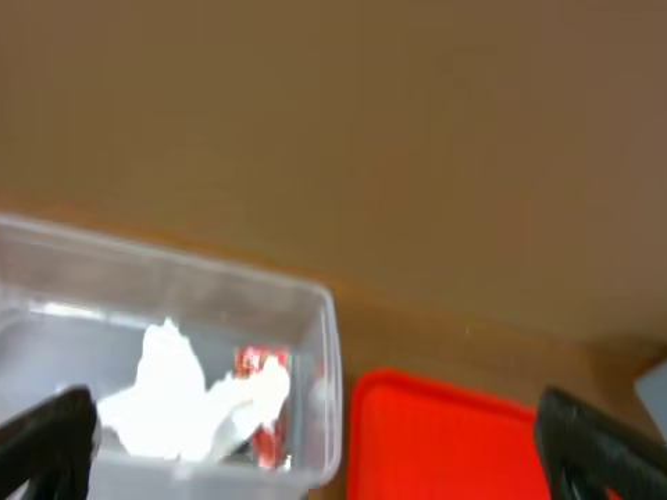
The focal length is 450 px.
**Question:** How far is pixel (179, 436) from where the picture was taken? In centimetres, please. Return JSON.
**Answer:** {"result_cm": 34.6}

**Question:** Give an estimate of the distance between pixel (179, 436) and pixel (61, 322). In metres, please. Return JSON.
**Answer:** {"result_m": 0.177}

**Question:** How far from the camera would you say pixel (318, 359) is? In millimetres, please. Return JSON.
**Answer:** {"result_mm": 405}

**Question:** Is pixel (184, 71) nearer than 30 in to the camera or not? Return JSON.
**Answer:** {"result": true}

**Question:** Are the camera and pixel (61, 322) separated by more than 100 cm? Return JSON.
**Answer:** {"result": false}

